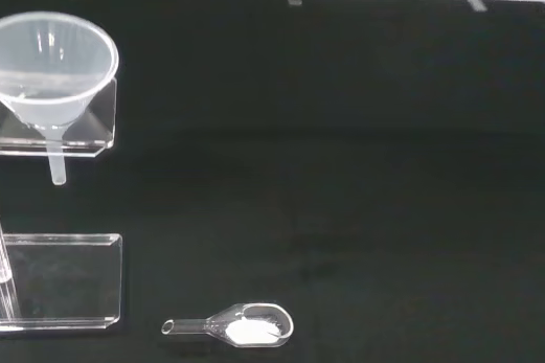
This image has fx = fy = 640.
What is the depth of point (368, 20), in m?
0.912
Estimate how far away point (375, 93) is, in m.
0.788
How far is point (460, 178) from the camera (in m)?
0.691
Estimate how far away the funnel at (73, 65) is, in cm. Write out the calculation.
Actual size ≈ 7.5 cm
Edge pixels: (13, 113), (109, 38)
Apparent size = sqrt((109 - 13)^2 + (113 - 38)^2) = 122 px
Depth = focal length * actual size / apparent size = 640 * 7.5 / 122 = 39.3 cm
